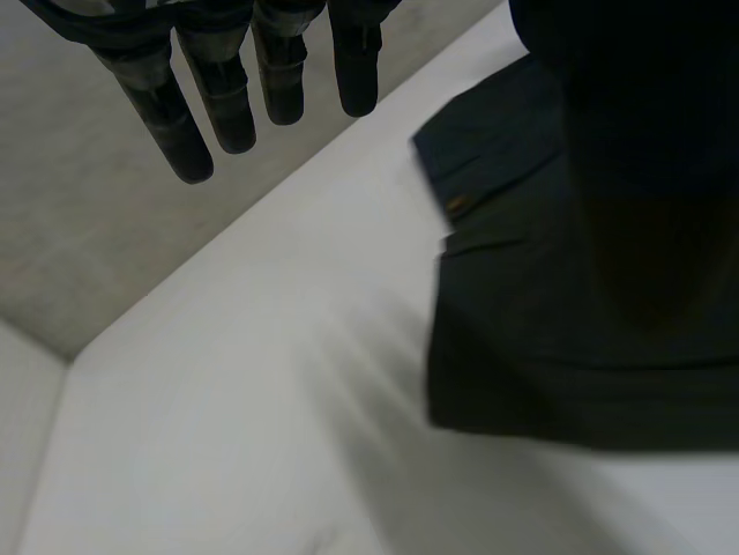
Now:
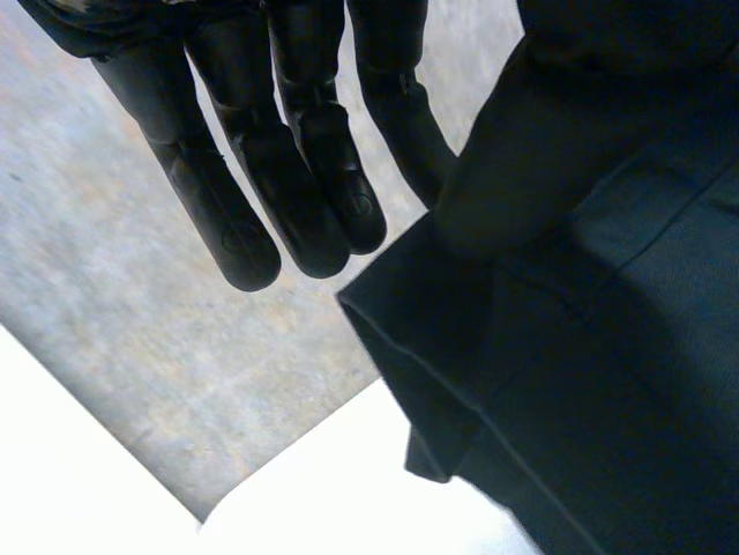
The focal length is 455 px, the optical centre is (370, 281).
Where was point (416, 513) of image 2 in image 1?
[241, 309]
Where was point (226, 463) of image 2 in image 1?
[86, 313]
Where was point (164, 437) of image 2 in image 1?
[17, 294]
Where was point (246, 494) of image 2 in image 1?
[108, 336]
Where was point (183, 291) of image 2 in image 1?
[10, 151]
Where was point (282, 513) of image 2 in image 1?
[140, 339]
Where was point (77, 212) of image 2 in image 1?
out of view
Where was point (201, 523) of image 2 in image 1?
[69, 366]
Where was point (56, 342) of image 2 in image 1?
out of view
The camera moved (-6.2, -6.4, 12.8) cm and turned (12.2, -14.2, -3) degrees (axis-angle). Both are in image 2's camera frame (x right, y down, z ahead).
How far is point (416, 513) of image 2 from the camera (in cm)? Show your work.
Match in image 1: (241, 309)
Lens distortion: small
With the camera's turn undone = (241, 309) rotated by (-12.2, 14.2, 3) degrees = (351, 402)
Disparity in y = 402 - 513 = -111 px
Pixels from centre = 402 - 281 = 121 px
Depth = (focal length * move down - pixels from centre * move ahead) / disparity = (455 * (-6.4) - 121 * 12.8) / (-111) = (-2912 - 1548.8) / (-111) = -4460.8 / (-111) = 40.2 cm
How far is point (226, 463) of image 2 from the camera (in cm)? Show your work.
Match in image 1: (86, 313)
Lens distortion: small
With the camera's turn undone = (86, 313) rotated by (-12.2, 14.2, 3) degrees = (214, 393)
Disparity in y = 393 - 463 = -70 px
Pixels from centre = 393 - 281 = 112 px
Depth = (focal length * move down - pixels from centre * move ahead) / disparity = (455 * (-6.4) - 112 * 12.8) / (-70) = (-2912 - 1433.6) / (-70) = -4345.6 / (-70) = 62.1 cm
